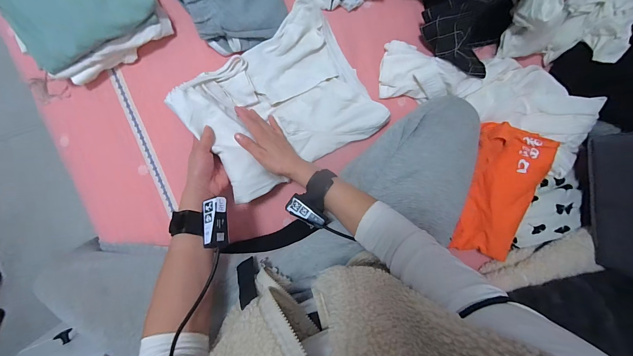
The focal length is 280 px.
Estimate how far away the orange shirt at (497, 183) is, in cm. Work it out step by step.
Opposite edges: (521, 129), (487, 256)
True size: about 25.3 cm
Size in the image = sqrt((521 - 487)^2 + (256 - 129)^2) = 131 px
Distance from the camera = focal length * true size / size in the image = 280 * 25.3 / 131 = 54.1 cm
